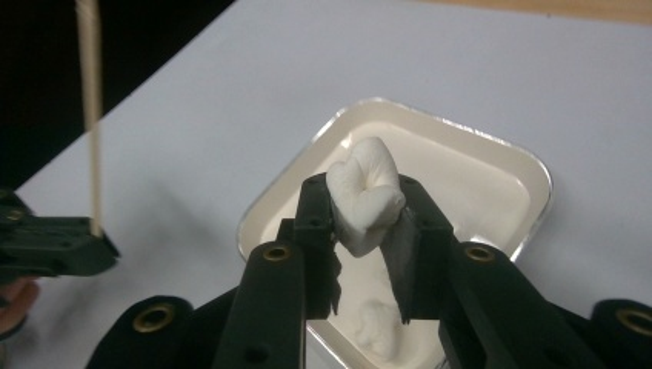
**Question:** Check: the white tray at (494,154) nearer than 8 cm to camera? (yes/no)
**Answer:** No.

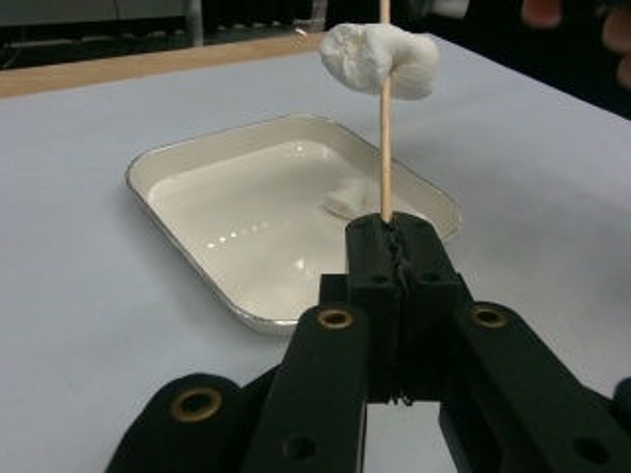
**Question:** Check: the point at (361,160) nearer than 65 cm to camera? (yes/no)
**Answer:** Yes.

